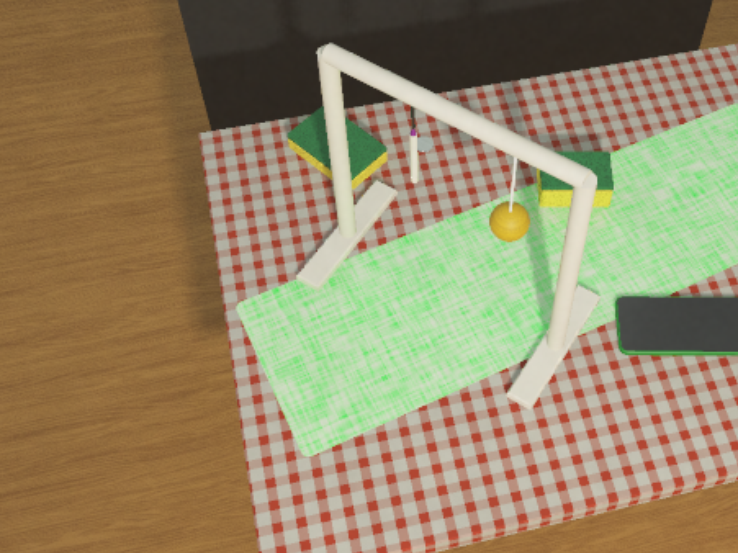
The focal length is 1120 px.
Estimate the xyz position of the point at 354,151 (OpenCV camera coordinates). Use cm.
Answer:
(-1.7, -15.0, 134.5)

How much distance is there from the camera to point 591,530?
186.5 centimetres

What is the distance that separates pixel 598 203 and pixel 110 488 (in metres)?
1.05

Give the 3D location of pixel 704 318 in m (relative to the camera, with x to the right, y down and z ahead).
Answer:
(0.374, 0.047, 1.221)

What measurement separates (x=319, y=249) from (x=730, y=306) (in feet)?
1.54

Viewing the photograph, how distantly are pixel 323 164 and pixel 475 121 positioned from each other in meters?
0.39

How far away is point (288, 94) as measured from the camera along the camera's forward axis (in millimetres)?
1864

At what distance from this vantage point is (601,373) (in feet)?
3.94

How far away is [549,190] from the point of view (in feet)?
4.23

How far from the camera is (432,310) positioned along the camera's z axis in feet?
4.12

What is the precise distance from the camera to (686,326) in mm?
1217

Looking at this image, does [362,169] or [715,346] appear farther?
[362,169]

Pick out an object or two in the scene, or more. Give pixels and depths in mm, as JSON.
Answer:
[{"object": "ball", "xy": [509, 221], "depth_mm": 1064}, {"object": "phone", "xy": [683, 326], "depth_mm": 1217}, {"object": "sponge", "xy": [316, 148], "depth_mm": 1350}]

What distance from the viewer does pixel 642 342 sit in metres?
1.21

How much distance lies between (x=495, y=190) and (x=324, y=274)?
23.3cm

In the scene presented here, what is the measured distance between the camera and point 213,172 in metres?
1.37
